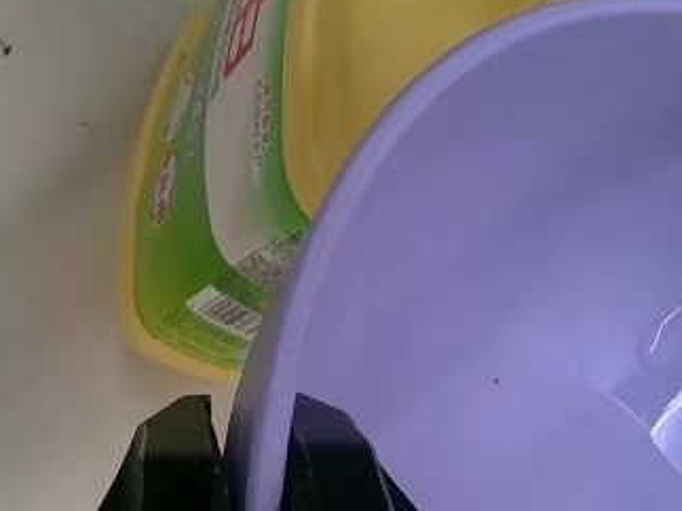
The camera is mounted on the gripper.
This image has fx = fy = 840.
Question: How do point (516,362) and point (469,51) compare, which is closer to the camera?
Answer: point (469,51)

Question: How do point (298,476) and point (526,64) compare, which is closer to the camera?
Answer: point (298,476)

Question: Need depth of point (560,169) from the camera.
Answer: 125 millimeters

